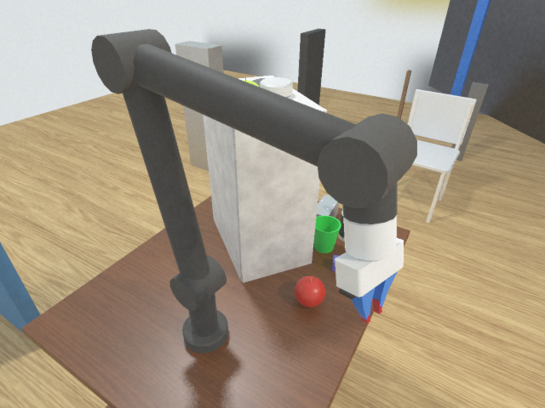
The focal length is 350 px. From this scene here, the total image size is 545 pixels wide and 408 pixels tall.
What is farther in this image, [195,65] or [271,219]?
[271,219]

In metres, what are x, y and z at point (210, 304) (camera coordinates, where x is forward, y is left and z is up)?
(0.799, 0.141, -0.230)

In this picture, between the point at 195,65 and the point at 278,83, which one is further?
the point at 278,83

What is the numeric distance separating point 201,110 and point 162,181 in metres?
0.20

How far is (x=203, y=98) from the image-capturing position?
47.8 cm

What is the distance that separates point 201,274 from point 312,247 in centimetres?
42.7

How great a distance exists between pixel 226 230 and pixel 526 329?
180.6cm

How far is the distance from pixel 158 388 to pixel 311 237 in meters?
0.55

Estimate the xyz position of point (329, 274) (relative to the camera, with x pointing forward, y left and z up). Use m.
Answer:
(1.073, -0.174, -0.215)

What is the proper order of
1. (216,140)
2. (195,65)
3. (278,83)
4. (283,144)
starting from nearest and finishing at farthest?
1. (283,144)
2. (195,65)
3. (278,83)
4. (216,140)

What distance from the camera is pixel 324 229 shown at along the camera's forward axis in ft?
3.87

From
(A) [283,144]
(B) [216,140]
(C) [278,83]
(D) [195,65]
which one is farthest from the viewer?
(B) [216,140]

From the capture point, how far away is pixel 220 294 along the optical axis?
100.1 centimetres

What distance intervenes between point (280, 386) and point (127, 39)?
74.4 cm

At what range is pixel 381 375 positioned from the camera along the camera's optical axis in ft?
5.46

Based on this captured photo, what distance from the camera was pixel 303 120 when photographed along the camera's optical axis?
418mm

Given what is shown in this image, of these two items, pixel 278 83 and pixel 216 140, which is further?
pixel 216 140

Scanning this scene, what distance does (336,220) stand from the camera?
114.2 cm

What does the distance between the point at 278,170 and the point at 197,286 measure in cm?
34.1

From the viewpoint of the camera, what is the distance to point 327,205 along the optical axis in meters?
1.26

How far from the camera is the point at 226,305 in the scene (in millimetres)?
969

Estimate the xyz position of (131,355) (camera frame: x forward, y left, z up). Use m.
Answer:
(0.841, 0.339, -0.365)

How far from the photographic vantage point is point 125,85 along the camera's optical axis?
0.54m
